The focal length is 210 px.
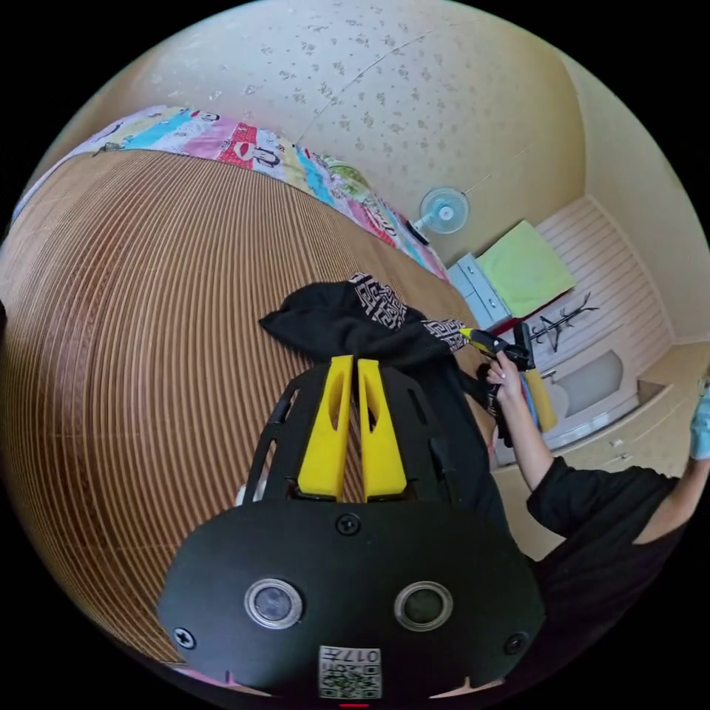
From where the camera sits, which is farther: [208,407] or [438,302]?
[438,302]

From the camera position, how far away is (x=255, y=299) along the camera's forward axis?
238mm

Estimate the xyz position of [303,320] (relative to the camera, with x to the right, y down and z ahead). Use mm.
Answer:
(-67, -50, 241)

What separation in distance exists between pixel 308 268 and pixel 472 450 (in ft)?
1.749

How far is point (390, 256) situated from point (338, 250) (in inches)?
12.63

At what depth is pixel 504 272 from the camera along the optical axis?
186.3 cm

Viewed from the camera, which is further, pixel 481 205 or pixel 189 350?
pixel 481 205

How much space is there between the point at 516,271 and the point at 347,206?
2095 mm

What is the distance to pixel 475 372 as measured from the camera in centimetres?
74.5

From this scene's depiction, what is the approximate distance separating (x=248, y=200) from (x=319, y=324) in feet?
1.107

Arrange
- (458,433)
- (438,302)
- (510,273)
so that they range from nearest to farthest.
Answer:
(458,433) < (438,302) < (510,273)

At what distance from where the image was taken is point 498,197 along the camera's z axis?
4.379 feet

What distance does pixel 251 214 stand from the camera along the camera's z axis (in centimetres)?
29.9

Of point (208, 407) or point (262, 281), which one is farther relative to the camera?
point (262, 281)

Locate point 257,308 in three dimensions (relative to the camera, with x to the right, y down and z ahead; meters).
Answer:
(-0.126, -0.066, 0.235)

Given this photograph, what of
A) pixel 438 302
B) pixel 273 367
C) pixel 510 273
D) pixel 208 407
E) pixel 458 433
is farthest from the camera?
pixel 510 273

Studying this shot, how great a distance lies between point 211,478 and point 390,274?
0.623 metres

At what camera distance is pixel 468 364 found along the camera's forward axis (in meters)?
0.717

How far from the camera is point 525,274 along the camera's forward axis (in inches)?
67.58

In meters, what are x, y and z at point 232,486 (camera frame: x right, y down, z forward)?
(-0.106, 0.103, 0.138)

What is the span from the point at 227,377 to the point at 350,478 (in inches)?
6.61

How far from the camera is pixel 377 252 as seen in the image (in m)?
0.618

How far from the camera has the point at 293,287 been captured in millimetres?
292
